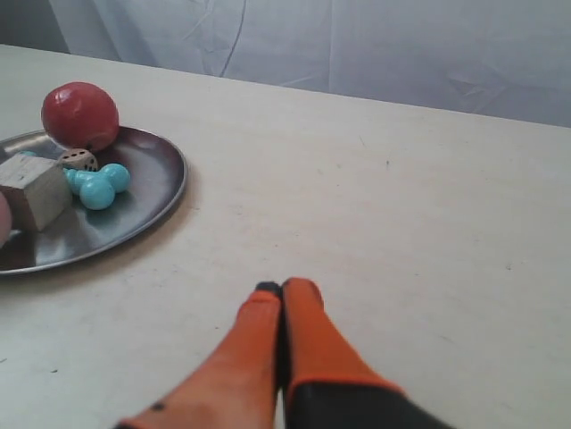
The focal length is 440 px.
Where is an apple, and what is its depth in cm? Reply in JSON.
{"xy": [80, 115], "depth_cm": 48.4}
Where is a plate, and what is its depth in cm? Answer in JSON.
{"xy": [82, 232], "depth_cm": 41.1}
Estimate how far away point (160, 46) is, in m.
0.921
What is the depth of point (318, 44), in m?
0.786
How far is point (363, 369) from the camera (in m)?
0.076
